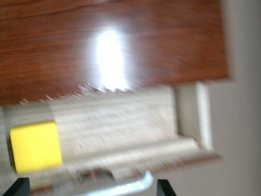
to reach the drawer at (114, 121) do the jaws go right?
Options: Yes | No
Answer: Yes
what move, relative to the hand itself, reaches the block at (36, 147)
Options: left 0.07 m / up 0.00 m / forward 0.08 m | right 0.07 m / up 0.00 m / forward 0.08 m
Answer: left 0.07 m / up 0.00 m / forward 0.08 m
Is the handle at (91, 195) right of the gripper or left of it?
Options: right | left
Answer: left
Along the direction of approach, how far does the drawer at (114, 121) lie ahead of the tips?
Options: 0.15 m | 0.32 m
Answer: 0.15 m
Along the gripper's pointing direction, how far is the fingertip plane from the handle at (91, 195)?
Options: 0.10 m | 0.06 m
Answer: 0.10 m
